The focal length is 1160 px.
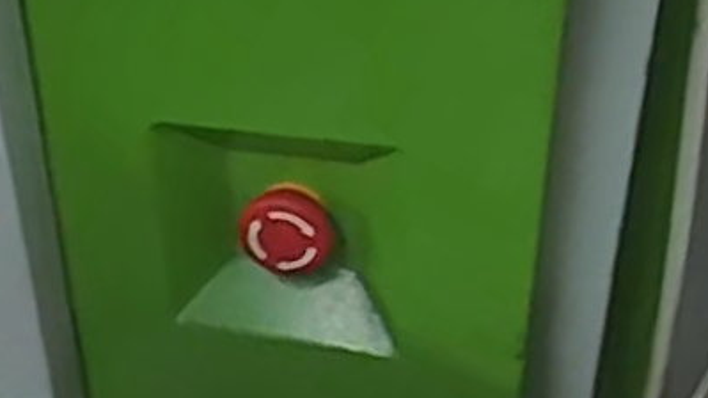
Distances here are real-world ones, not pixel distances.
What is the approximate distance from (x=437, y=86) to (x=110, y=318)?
0.618 feet

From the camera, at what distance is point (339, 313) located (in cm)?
48.9

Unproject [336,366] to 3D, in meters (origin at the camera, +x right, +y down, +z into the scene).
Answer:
(-0.008, 0.072, 0.496)

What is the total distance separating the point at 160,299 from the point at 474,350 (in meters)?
0.140

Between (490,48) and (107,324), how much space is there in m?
0.215

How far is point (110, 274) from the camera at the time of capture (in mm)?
508

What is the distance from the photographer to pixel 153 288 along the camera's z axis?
507 millimetres

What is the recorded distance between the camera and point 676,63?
1.673 feet

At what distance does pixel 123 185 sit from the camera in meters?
0.473

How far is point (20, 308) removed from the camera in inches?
18.48

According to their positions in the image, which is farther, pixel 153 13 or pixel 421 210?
pixel 153 13

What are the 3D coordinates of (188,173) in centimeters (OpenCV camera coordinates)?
(-6.6, -1.0, 46.2)

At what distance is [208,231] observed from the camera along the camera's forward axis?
483 millimetres

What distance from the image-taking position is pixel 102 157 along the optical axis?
1.526 feet

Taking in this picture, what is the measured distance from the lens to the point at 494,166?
609 millimetres

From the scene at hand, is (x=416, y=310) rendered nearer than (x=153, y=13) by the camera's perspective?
Yes

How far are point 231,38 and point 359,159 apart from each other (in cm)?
13.0

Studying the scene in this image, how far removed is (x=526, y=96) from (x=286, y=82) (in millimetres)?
115

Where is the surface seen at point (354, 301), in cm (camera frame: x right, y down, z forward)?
(0.0, 4.3, 48.8)

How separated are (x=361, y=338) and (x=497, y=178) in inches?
6.42

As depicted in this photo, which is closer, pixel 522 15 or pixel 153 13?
pixel 522 15
